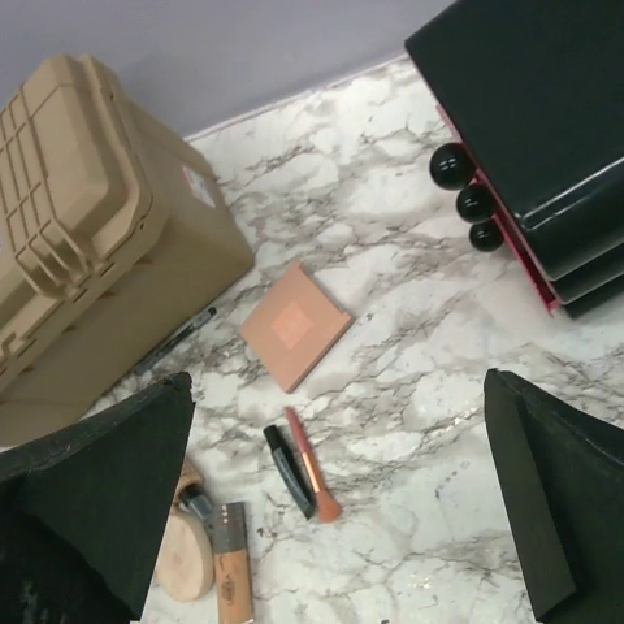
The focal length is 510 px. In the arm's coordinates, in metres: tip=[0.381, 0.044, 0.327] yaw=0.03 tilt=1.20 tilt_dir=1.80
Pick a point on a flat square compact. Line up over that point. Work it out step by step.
Flat square compact: pixel (297, 324)
Where the gripper would land: (535, 431)
Offset right in the picture ~ -0.227 m
Offset up in the picture ~ 0.119 m
Picture right, in the arm's axes = (cos(yaw), sin(yaw)) = (cos(0.03), sin(0.03)) = (1.000, 0.030)
Picture up, in the arm's axes = (-sin(yaw), cos(yaw)) = (-0.030, 1.000)
Move = offset right * picture right + offset up * picture up = -0.227 * (1.000, 0.030) + 0.119 * (-0.030, 1.000) = (-0.231, 0.112) m
Goal = tip + move = (0.381, 0.044) + (-0.231, 0.112) = (0.150, 0.156) m
Length of the move = sqrt((-0.231)**2 + 0.112**2) = 0.257 m
Lined up before moving (within 0.02 m)? 0.257 >= 0.02, so no
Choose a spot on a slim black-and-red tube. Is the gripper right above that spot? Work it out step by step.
Slim black-and-red tube: pixel (289, 471)
Where the gripper would land: (535, 431)
Offset right in the picture ~ -0.232 m
Offset up in the picture ~ -0.029 m
Picture right, in the arm's axes = (cos(yaw), sin(yaw)) = (cos(0.03), sin(0.03)) = (1.000, 0.030)
Picture up, in the arm's axes = (-sin(yaw), cos(yaw)) = (-0.030, 1.000)
Move = offset right * picture right + offset up * picture up = -0.232 * (1.000, 0.030) + (-0.029) * (-0.030, 1.000) = (-0.231, -0.036) m
Goal = tip + move = (0.381, 0.044) + (-0.231, -0.036) = (0.150, 0.008) m
Length of the move = sqrt((-0.231)**2 + (-0.036)**2) = 0.234 m
Lined up (within 0.02 m)? 0.234 >= 0.02, so no
